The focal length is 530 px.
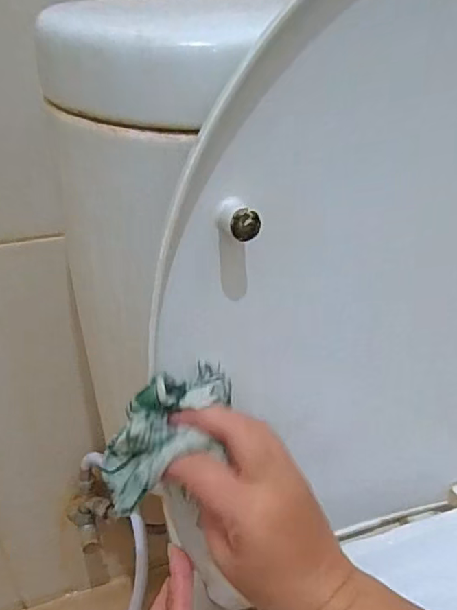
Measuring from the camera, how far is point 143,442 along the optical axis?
280 mm

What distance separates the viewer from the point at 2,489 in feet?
1.893

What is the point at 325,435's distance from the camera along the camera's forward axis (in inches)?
15.81

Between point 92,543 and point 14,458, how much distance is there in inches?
6.32

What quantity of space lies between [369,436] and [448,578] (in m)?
0.132

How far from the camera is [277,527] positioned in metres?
0.261

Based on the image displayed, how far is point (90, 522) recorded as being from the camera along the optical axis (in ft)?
2.112

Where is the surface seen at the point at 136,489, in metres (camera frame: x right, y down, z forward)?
(-0.050, 0.101, 0.275)

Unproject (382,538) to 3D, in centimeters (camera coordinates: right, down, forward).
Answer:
(12.9, 19.7, 42.9)

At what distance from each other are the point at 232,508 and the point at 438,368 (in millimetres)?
238

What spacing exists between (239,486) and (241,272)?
122mm

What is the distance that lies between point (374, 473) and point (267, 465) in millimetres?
200

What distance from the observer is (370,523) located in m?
0.444

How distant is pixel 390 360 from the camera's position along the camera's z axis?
0.412 metres

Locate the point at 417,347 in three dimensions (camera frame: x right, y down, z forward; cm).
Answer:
(14.3, 3.6, 41.6)

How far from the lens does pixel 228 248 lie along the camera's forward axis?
305 millimetres

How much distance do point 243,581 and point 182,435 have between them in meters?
0.083

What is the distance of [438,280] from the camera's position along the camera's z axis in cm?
40.3
